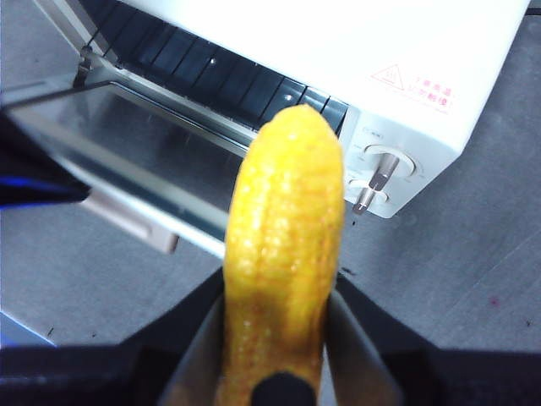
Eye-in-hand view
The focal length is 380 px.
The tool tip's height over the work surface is 26.7 cm.
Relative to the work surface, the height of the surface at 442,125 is 20.2 cm.
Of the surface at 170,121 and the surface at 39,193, the surface at 170,121 is lower.
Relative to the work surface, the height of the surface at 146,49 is 3.9 cm.
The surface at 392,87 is 20.2 cm above the work surface.
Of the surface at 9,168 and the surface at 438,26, the surface at 9,168 is higher.
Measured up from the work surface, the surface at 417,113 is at 20.2 cm.
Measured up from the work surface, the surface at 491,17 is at 20.1 cm.
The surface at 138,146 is 0.0 cm above the work surface.
